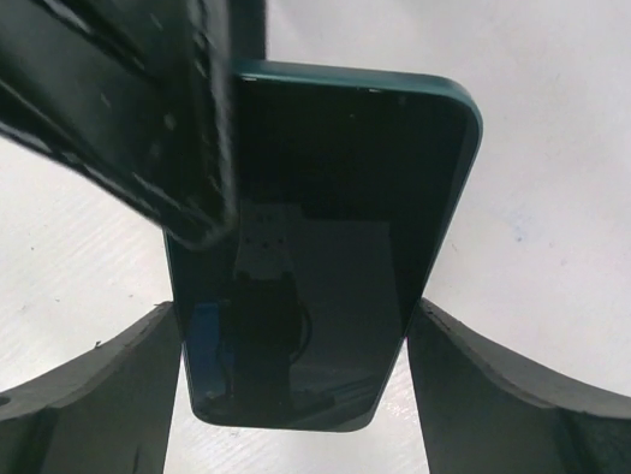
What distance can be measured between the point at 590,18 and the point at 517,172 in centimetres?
9.4

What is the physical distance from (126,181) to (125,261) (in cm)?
19.8

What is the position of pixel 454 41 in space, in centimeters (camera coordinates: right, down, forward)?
(7.8, -10.9, 26.9)

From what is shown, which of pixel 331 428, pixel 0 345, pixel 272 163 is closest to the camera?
pixel 272 163

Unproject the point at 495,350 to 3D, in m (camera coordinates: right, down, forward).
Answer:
(0.038, 0.024, 0.100)

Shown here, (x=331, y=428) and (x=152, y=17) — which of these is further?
(x=331, y=428)

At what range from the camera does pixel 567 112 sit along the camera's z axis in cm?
26.9

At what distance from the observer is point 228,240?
12.2 centimetres

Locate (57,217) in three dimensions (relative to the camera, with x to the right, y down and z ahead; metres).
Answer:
(-0.151, -0.012, 0.267)

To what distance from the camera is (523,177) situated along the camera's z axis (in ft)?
0.880

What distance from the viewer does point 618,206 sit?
268mm

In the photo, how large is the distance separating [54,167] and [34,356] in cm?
11.2

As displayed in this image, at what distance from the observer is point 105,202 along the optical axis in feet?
0.878

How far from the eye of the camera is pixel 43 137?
0.254 feet

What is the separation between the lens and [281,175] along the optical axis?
108 millimetres

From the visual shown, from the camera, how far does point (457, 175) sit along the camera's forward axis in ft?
0.353

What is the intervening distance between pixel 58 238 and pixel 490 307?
253 mm

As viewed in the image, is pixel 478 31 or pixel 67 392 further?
pixel 478 31

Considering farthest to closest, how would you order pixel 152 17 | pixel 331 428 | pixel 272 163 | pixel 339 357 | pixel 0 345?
1. pixel 0 345
2. pixel 331 428
3. pixel 339 357
4. pixel 272 163
5. pixel 152 17

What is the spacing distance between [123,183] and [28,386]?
4.1 centimetres

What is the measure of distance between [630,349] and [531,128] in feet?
0.450

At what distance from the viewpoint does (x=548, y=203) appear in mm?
268

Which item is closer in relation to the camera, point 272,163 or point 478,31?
point 272,163
